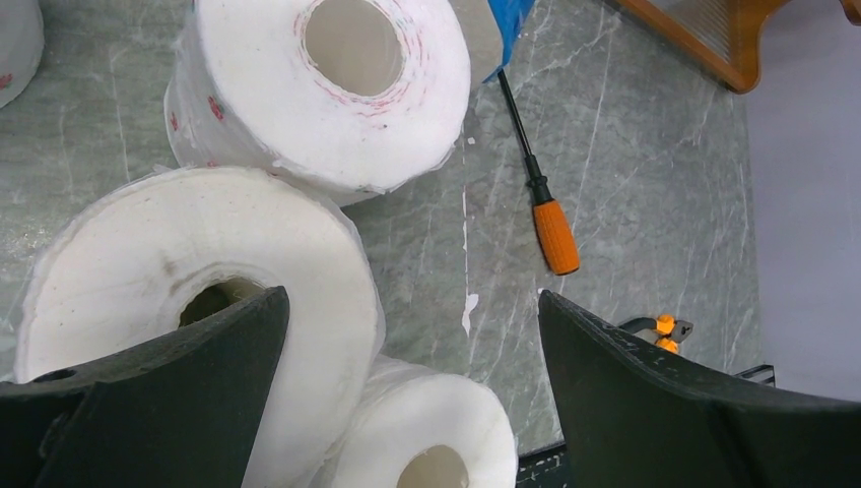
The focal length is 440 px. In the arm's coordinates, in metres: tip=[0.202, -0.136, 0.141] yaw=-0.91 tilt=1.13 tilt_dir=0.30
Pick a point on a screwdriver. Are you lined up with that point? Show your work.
Screwdriver: at (551, 223)
Spot straight below the gripper: (366, 298)
Offset right in the image ~ 0.216 m
Offset up in the image ~ 0.065 m
Image right, in the arm's axes = (cos(yaw), sin(yaw)) = (cos(-0.91), sin(-0.91)) = (0.614, -0.790)
Image up, in the arm's axes = (-sin(yaw), cos(yaw)) = (0.790, 0.614)
Move = offset right * image right + offset up * image up = 0.216 * (0.614, -0.790) + 0.065 * (0.790, 0.614) = (0.184, -0.131) m
Goal = tip + move = (0.202, -0.136) + (0.184, -0.131) = (0.386, -0.267) m
Distance to move = sqrt(0.184**2 + (-0.131)**2) = 0.226 m
Lined up (within 0.02 m)? 0.226 >= 0.02, so no
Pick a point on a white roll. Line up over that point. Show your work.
White roll: at (198, 233)
Spot straight below the gripper: (366, 298)
Offset right in the image ~ -0.062 m
Offset up in the image ~ 0.020 m
Image right, in the arm's axes = (cos(yaw), sin(yaw)) = (cos(-0.91), sin(-0.91)) = (0.614, -0.790)
Image up, in the arm's axes = (-sin(yaw), cos(yaw)) = (0.790, 0.614)
Move = offset right * image right + offset up * image up = -0.062 * (0.614, -0.790) + 0.020 * (0.790, 0.614) = (-0.022, 0.061) m
Goal = tip + move = (0.202, -0.136) + (-0.022, 0.061) = (0.180, -0.075) m
Distance to move = sqrt((-0.022)**2 + 0.061**2) = 0.065 m
Lined up before moving (within 0.02 m)? 0.065 >= 0.02, so no
